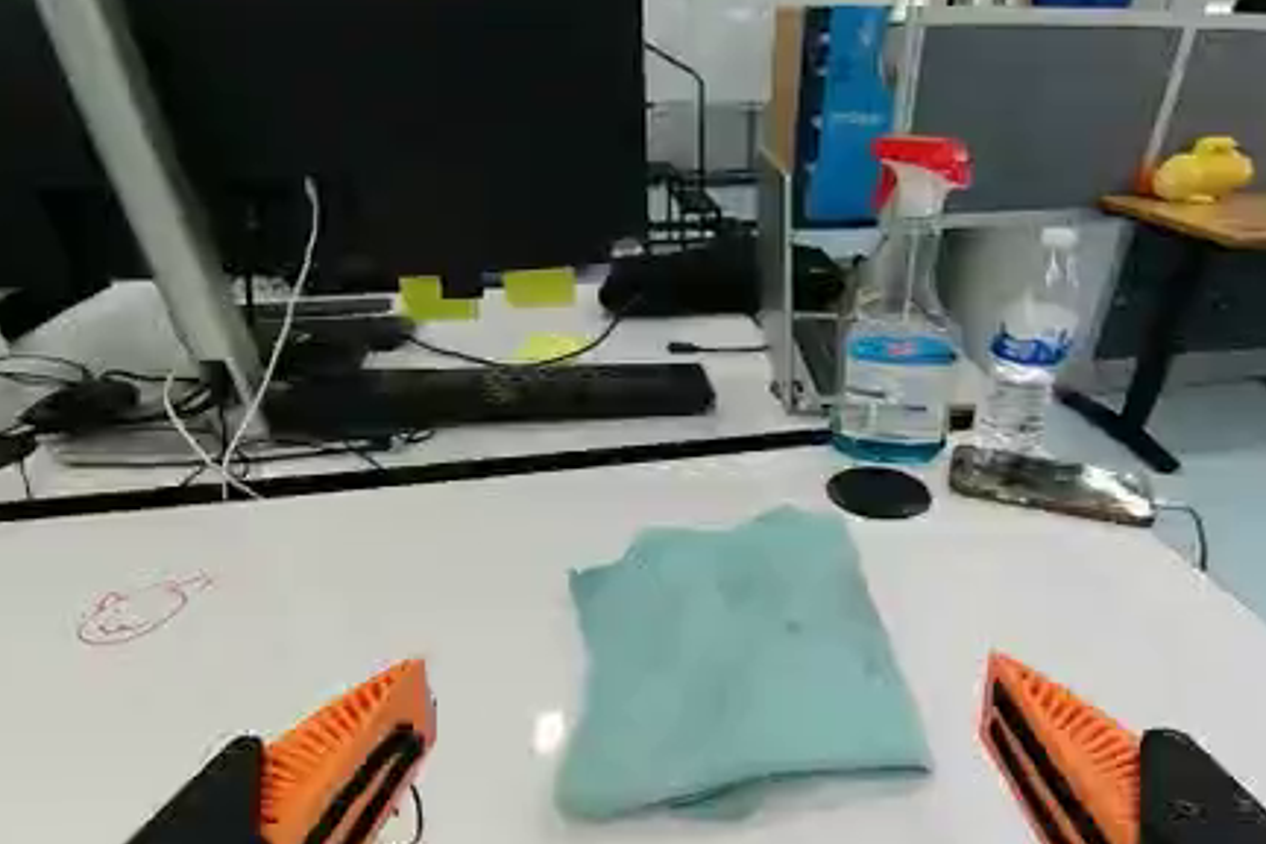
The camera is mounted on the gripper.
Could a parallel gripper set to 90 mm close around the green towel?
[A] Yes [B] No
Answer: B
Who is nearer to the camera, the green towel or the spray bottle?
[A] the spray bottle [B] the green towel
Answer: B
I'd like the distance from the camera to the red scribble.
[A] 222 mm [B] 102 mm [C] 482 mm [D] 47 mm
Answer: C
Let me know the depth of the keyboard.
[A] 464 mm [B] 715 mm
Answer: B
